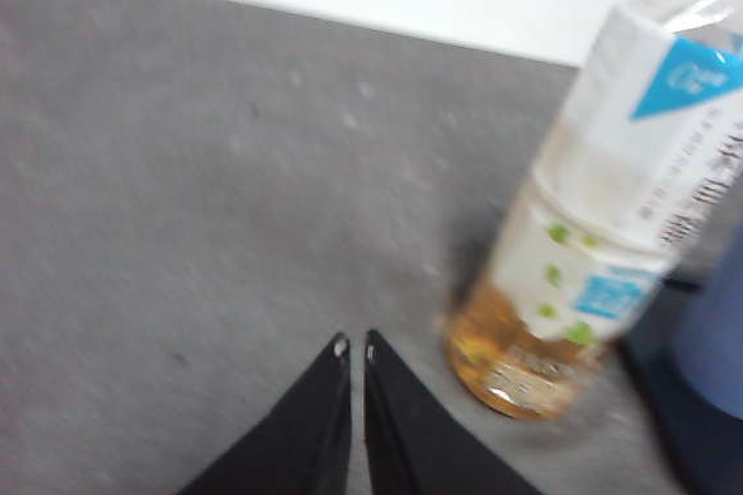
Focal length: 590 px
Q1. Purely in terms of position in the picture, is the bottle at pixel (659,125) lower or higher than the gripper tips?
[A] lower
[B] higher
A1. B

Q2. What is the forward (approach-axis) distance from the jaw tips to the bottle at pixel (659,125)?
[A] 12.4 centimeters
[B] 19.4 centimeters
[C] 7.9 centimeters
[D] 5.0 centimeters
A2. C

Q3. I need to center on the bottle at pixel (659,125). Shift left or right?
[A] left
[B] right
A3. B

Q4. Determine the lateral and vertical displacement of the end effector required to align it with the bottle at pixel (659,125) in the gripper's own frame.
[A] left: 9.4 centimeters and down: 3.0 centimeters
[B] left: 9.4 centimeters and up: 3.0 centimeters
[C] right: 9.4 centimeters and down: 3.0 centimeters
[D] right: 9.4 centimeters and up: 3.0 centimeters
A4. D

